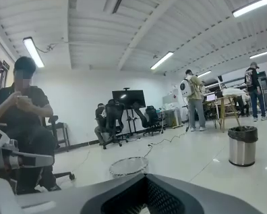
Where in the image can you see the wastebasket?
[243,149]

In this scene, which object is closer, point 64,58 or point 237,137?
point 237,137

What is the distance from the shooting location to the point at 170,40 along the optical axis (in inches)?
119.16

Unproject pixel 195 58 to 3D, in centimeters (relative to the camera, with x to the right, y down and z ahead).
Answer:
(270.4, -230.9, 400.0)

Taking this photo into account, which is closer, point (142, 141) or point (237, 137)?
point (237, 137)

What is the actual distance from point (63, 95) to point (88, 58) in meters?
1.52

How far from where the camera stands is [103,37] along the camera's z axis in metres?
2.66

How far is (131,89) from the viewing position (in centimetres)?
437.9

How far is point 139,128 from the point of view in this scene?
12.947ft

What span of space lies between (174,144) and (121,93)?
262.0 cm

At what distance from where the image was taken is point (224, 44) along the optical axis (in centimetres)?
277.6

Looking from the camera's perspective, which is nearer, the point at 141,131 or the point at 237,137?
the point at 237,137

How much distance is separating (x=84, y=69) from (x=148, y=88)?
9.222 feet

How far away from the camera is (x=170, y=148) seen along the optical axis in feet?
4.66

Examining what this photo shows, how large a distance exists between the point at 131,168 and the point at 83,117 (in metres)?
3.30

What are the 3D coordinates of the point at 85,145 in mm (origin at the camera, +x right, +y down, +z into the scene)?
(-1671, 1241, 3175)

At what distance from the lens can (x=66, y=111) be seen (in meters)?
3.23

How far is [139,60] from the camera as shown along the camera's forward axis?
4.12 m
